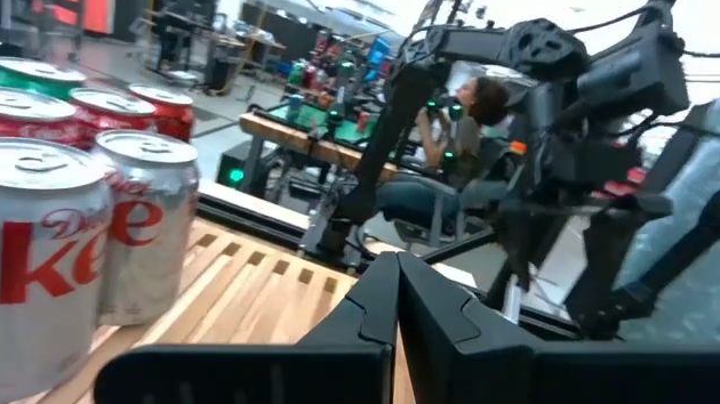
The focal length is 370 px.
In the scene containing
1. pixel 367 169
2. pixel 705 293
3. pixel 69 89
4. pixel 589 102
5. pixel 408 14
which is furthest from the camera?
pixel 408 14

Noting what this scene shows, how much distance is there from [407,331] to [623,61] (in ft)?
1.11

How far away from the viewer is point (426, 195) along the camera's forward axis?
2.05 metres

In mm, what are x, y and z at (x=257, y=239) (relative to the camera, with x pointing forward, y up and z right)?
(764, -77, -210)

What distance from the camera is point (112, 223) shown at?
21.7 cm

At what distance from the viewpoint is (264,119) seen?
1.77m

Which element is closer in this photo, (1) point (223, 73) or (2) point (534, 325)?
(2) point (534, 325)

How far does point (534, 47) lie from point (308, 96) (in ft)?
6.08

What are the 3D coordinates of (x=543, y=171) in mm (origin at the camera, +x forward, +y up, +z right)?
(344, 28, 172)

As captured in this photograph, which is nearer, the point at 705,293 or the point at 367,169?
the point at 367,169

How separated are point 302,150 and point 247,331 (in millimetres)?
1468

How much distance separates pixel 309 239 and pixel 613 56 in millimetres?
604

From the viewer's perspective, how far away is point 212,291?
0.32 metres

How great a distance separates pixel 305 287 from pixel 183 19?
218.37 inches

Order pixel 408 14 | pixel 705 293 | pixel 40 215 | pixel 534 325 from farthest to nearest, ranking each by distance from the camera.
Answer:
pixel 408 14
pixel 705 293
pixel 534 325
pixel 40 215

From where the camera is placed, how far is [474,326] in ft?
0.20

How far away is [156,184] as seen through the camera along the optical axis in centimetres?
22.1

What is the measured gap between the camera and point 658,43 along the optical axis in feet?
1.00

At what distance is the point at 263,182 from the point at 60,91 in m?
2.10

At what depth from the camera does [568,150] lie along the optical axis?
0.34 metres

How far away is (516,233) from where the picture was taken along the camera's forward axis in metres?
0.35

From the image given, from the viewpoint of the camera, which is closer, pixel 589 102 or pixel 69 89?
pixel 69 89

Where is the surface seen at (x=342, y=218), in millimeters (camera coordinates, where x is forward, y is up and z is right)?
(733, -33, -35)
